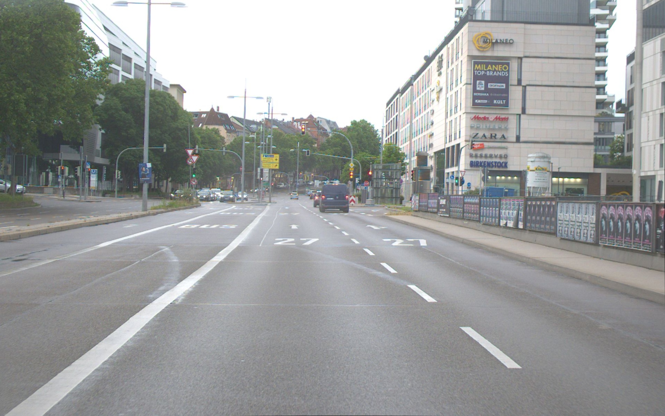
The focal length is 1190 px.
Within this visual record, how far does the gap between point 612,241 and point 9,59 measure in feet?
195

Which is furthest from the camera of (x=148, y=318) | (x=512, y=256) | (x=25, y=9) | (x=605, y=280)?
(x=25, y=9)

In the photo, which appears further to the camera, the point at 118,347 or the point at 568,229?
the point at 568,229

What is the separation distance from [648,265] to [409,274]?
4.55 m

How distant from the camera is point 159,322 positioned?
13.7 metres

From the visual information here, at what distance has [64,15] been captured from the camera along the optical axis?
76732 millimetres

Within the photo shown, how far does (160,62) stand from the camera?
2796 inches

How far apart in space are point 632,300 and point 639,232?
5.68 meters

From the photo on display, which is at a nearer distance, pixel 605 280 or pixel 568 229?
pixel 605 280

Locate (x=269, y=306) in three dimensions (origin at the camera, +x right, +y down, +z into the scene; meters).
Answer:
(-0.82, 1.37, 15.97)

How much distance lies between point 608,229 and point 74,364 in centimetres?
1705

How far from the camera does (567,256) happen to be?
2696cm

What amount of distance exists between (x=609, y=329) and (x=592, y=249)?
1352 cm

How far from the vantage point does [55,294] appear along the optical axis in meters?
17.5

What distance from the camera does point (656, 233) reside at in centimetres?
2167

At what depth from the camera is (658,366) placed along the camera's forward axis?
10.6 metres

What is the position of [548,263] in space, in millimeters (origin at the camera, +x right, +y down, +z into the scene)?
(4497, 1229, 24450)

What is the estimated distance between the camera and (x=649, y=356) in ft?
36.9

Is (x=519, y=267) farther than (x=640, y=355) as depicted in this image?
Yes

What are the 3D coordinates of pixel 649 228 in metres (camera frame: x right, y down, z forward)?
(6.00, 0.47, 22.34)

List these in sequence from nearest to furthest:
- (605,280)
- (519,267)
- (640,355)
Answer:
1. (640,355)
2. (605,280)
3. (519,267)

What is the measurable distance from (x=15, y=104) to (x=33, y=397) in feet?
232

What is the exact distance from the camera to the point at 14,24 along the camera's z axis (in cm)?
7504
